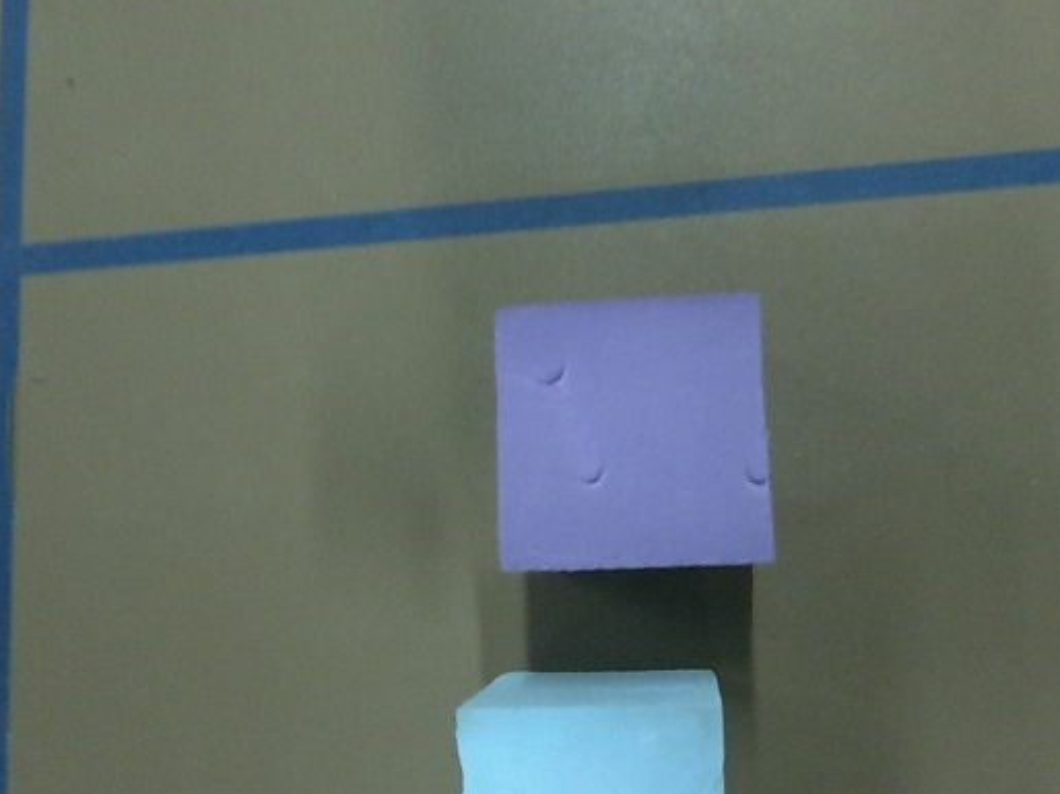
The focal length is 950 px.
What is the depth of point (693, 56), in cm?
28.5
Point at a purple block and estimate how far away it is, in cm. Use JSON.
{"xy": [634, 429], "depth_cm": 21.3}
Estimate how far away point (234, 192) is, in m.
0.298
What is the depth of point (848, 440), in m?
0.266
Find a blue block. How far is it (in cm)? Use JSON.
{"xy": [594, 790], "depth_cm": 20.4}
